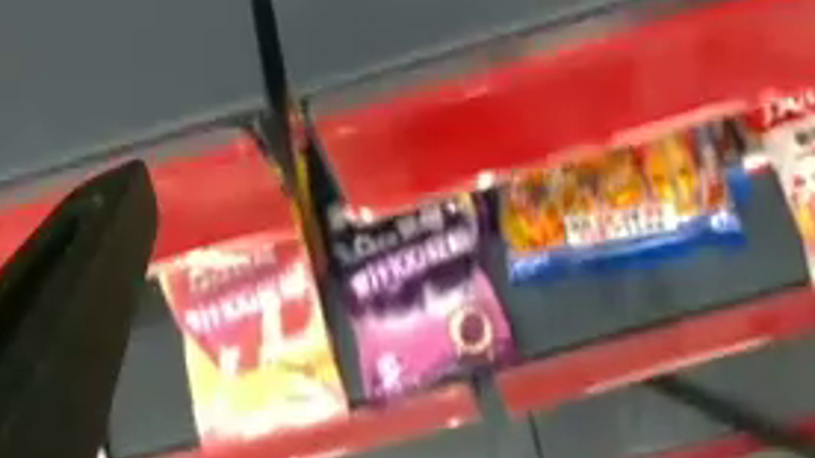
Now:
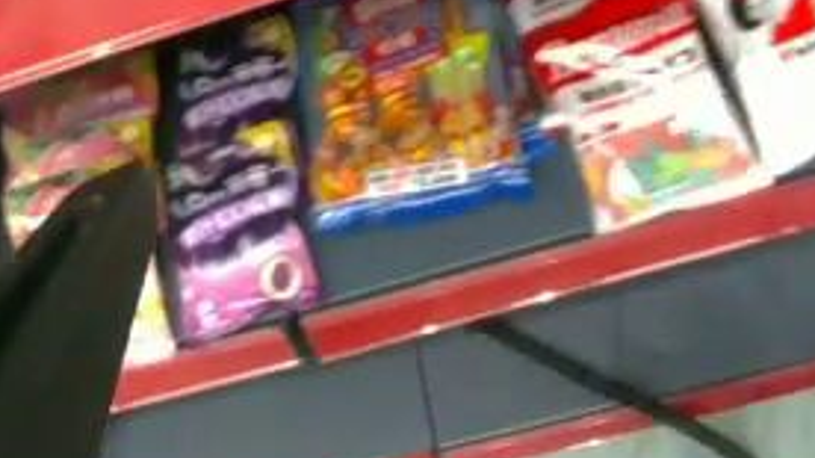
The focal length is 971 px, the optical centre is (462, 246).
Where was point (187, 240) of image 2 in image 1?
[359, 288]
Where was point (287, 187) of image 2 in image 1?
[467, 230]
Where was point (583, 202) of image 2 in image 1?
[798, 250]
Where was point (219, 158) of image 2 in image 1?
hidden
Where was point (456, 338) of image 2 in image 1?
hidden
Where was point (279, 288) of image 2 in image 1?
[469, 341]
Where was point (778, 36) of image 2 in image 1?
out of view
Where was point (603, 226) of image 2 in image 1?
out of view
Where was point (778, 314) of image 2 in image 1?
out of view
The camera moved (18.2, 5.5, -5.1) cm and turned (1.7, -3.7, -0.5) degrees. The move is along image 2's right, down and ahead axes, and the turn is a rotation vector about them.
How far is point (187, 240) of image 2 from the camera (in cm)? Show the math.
In image 1: (359, 288)
Lens distortion: small
Without the rotation = (359, 288) rotated by (-1.7, 3.7, 0.5) degrees = (421, 316)
Parallax in x = 421 - 187 = 234 px
Pixels from centre = 421 - 462 = -41 px
Depth = (focal length * move right - pixels from centre * move ahead) / parallax = (971 * 18.2 - (-41) * (-5.1)) / 234 = (17672.2 - 209.1) / 234 = 17463.1 / 234 = 74.6 cm
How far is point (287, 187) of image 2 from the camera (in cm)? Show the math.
In image 1: (467, 230)
Lens distortion: small
Without the rotation = (467, 230) rotated by (-1.7, 3.7, 0.5) degrees = (530, 259)
Parallax in x = 530 - 287 = 243 px
Pixels from centre = 530 - 462 = 68 px
Depth = (focal length * move right - pixels from centre * move ahead) / parallax = (971 * 18.2 - 68 * (-5.1)) / 243 = (17672.2 - (-346.8)) / 243 = 18019 / 243 = 74.2 cm
